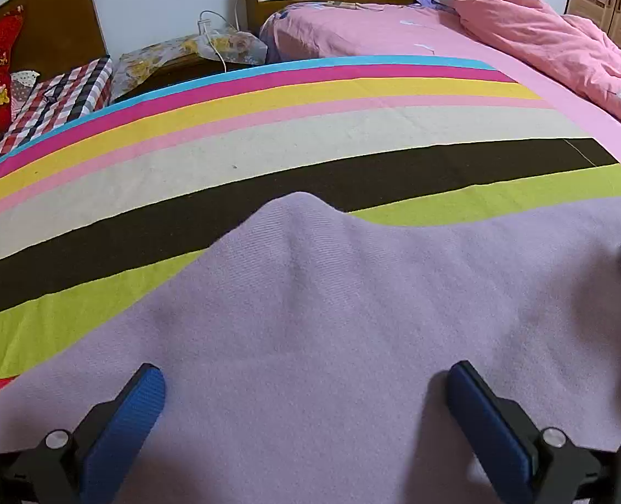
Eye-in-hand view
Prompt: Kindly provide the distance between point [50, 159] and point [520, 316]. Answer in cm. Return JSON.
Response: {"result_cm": 35}

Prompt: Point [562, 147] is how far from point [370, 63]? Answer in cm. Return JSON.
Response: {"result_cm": 22}

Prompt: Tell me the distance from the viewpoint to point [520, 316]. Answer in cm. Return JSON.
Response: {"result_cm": 12}

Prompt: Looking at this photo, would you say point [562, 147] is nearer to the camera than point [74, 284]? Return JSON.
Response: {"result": false}

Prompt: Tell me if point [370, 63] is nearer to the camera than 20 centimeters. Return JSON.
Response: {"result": false}

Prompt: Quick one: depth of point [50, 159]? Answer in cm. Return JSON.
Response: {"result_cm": 23}

